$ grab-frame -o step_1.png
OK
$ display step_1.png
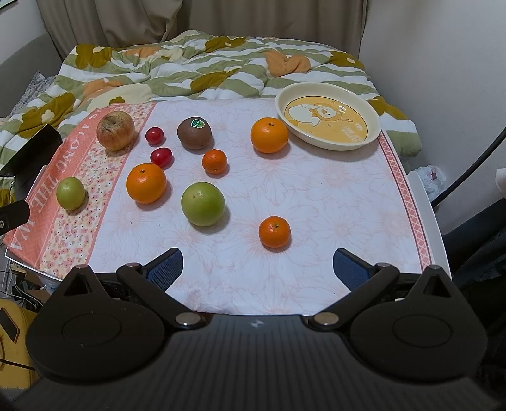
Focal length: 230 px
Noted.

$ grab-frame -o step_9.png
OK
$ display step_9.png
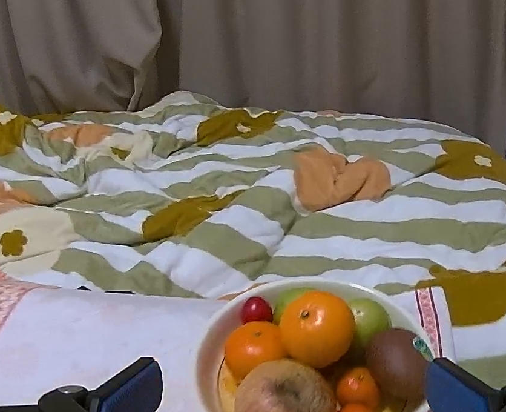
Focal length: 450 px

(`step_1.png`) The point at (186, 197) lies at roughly 27 centimeters from the camera.
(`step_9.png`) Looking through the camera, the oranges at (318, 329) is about 32 centimeters away.
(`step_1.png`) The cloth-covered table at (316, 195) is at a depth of 33 centimeters.
